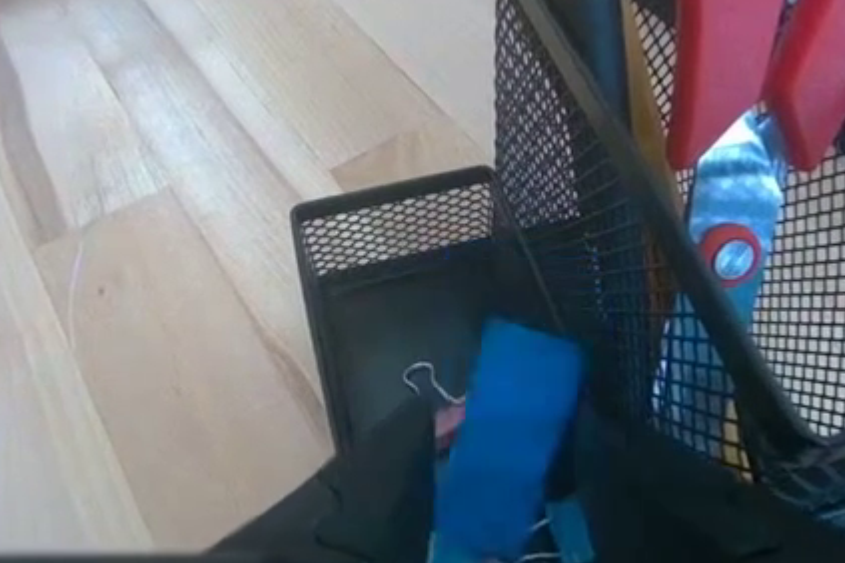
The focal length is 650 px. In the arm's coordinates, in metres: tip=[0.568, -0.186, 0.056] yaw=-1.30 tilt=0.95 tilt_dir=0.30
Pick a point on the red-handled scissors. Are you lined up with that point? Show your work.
Red-handled scissors: pixel (714, 72)
Going straight down, the gripper lands at: (500, 543)
Error right in the image ~ 0.032 m
Error up in the image ~ 0.042 m
Image right, in the arm's axes = (cos(yaw), sin(yaw)) = (cos(-1.30), sin(-1.30)) = (0.267, -0.964)
Image up, in the arm's axes = (-sin(yaw), cos(yaw)) = (0.964, 0.267)
Move = error right * image right + error up * image up = 0.032 * (0.267, -0.964) + 0.042 * (0.964, 0.267) = (0.049, -0.020) m
New position = tip + move = (0.568, -0.186) + (0.049, -0.020) = (0.617, -0.206) m
Length of the move = sqrt(0.049**2 + (-0.020)**2) = 0.053 m
Lined up (within 0.02 m)? 0.053 >= 0.02, so no
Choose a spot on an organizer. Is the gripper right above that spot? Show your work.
Organizer: pixel (388, 226)
Going straight down, the gripper lands at: (500, 543)
Error right in the image ~ -0.028 m
Error up in the image ~ 0.078 m
Image right, in the arm's axes = (cos(yaw), sin(yaw)) = (cos(-1.30), sin(-1.30)) = (0.267, -0.964)
Image up, in the arm's axes = (-sin(yaw), cos(yaw)) = (0.964, 0.267)
Move = error right * image right + error up * image up = -0.028 * (0.267, -0.964) + 0.078 * (0.964, 0.267) = (0.068, 0.048) m
New position = tip + move = (0.568, -0.186) + (0.068, 0.048) = (0.636, -0.138) m
Length of the move = sqrt(0.068**2 + 0.048**2) = 0.083 m
Lined up (within 0.02 m)? 0.083 >= 0.02, so no
